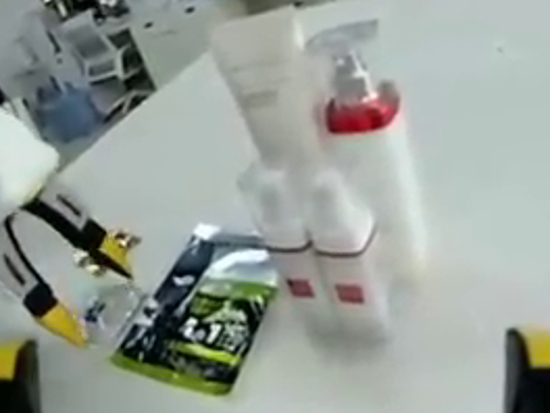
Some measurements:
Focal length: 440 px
In this photo, of pixel [219, 201] and pixel [65, 403], the more distant one is pixel [219, 201].
Pixel [65, 403] lies at a distance from pixel [219, 201] of about 254 millimetres.
From where the picture was taken, pixel [246, 96] is about 245 millimetres away.
In camera coordinates, pixel [326, 230] has a depth of 206 millimetres.
